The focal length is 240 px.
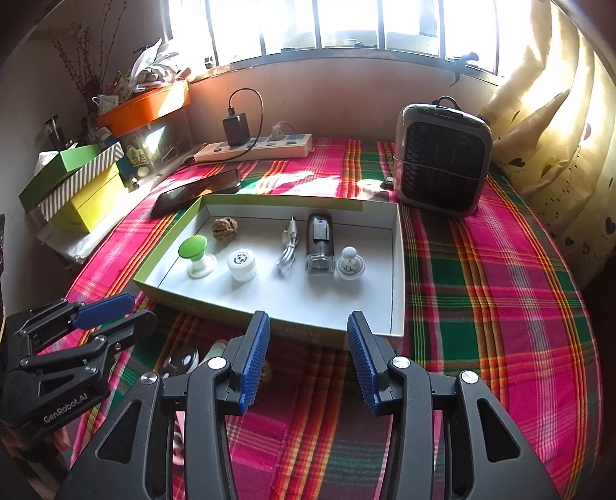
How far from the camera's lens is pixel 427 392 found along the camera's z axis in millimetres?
59

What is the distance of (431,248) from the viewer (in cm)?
23.0

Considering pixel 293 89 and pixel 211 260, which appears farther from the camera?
pixel 293 89

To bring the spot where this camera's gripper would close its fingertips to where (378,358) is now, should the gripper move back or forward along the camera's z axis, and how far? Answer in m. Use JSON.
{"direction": "back", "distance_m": 0.050}

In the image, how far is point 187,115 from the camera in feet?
1.782

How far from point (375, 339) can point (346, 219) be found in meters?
0.180

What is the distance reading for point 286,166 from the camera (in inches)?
15.32

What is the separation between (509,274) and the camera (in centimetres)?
19.3

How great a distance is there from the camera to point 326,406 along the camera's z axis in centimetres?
14.0

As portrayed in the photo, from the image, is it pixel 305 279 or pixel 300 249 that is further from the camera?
pixel 300 249

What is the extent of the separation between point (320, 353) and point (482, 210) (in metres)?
0.303

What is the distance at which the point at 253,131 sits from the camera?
21.57 inches

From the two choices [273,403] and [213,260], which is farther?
[213,260]

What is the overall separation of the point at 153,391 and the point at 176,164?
0.618 meters

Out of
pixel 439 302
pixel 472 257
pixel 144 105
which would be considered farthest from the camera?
pixel 144 105

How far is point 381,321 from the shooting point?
0.585 feet

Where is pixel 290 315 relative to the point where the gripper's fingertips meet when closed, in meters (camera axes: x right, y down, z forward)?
(-0.014, 0.011, 0.063)

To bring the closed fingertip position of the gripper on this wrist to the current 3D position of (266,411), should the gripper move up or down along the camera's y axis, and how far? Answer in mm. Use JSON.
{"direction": "down", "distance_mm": 71}

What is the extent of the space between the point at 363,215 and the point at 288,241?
0.084m

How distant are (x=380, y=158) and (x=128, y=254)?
0.453 metres

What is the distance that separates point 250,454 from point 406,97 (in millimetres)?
612

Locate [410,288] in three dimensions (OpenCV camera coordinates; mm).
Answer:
(94, 28, 199)

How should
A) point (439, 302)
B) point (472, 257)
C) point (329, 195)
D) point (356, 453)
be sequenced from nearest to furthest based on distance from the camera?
point (356, 453) → point (439, 302) → point (472, 257) → point (329, 195)

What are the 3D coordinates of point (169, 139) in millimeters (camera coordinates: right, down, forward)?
(-364, -316, 500)

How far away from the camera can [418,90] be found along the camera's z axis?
0.373m

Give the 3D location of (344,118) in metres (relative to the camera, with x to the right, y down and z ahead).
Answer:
(0.089, -0.324, 0.476)

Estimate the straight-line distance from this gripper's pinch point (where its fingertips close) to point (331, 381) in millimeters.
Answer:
59
